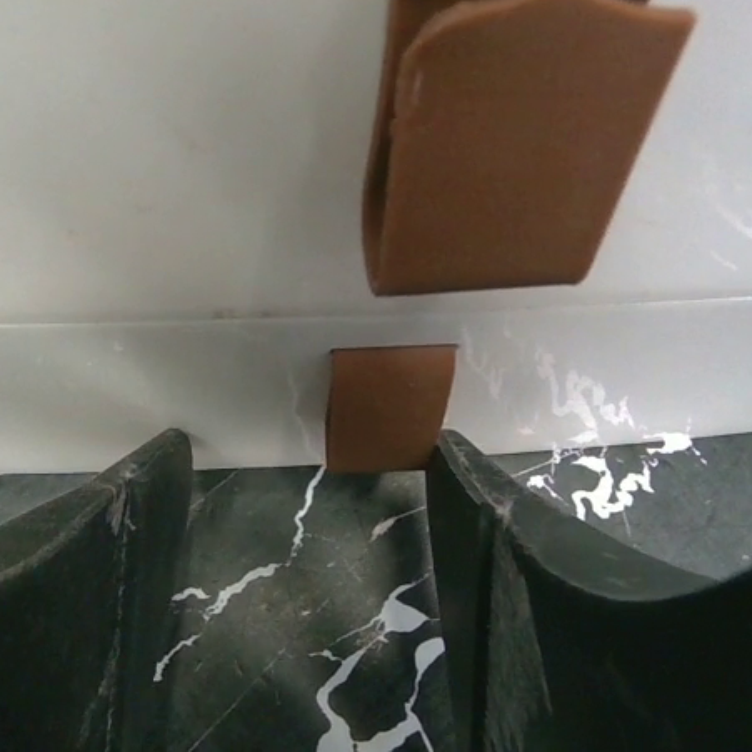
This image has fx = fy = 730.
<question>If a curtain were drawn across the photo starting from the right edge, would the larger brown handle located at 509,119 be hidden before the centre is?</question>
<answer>yes</answer>
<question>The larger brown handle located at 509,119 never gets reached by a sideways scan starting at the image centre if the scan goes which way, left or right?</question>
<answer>left</answer>
